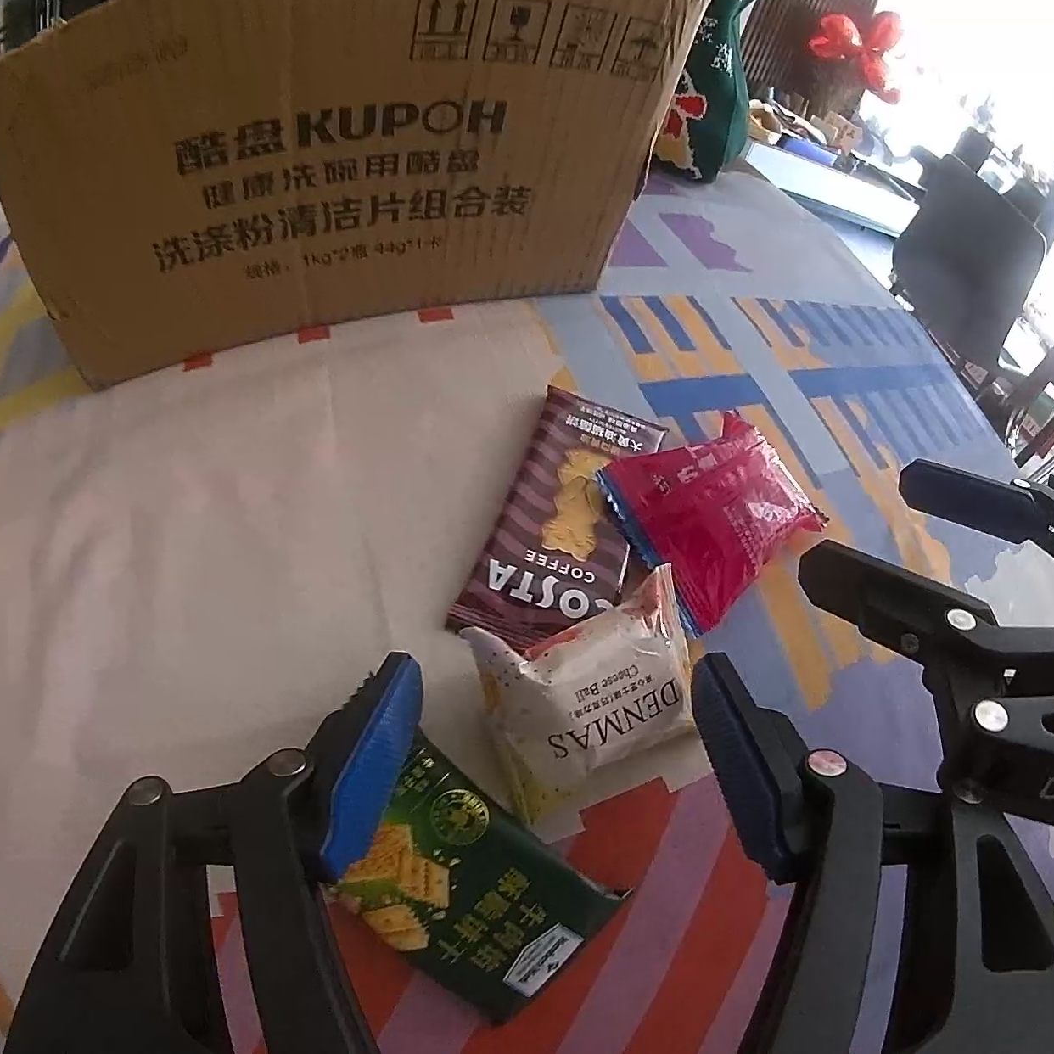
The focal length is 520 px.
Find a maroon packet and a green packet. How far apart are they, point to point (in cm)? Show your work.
Maroon packet: at (552, 561), depth ≈ 14.7 cm
Green packet: at (452, 883), depth ≈ 9.9 cm
Difference across the image ≈ 7.6 cm
Depth difference = 14.7 - 9.9 = 4.8 cm
Total distance = sqrt(difference across the image^2 + depth difference^2) = sqrt(7.6^2 + 4.8^2) = 9.0 cm
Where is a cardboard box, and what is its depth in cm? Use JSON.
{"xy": [249, 148], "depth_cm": 10.1}
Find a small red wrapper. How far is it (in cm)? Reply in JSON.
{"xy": [712, 507], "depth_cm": 14.7}
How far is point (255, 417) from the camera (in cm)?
15.7
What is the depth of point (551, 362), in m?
0.20
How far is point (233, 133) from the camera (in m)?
0.09
